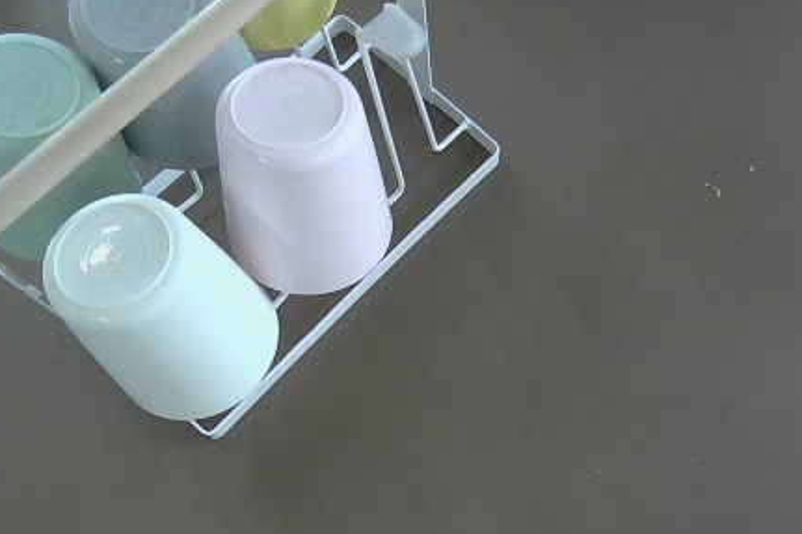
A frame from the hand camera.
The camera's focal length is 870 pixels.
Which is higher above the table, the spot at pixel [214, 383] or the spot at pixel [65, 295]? The spot at pixel [65, 295].
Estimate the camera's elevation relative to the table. About 45.8 cm.
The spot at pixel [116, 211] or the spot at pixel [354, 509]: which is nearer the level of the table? The spot at pixel [354, 509].
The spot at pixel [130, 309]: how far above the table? About 16.1 cm.
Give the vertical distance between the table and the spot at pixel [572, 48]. About 0.0 cm.
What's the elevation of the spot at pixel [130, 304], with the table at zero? About 16.2 cm.
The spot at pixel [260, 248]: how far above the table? About 11.3 cm.
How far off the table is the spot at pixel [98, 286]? About 16.2 cm.
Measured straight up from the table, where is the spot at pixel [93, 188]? About 11.7 cm.
